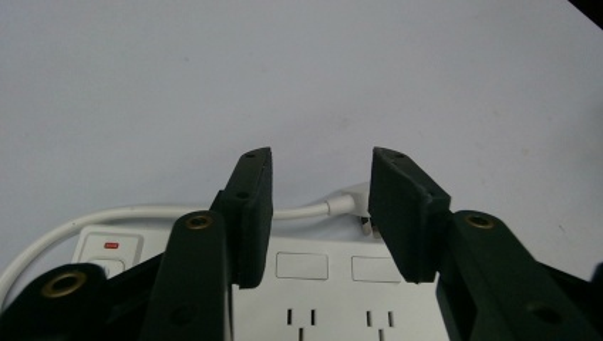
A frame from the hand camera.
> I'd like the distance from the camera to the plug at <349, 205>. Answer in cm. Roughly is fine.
20 cm
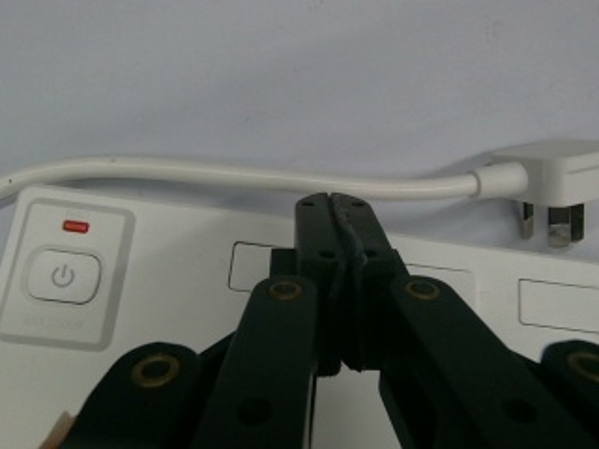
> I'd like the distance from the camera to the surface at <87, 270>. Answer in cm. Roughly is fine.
11 cm
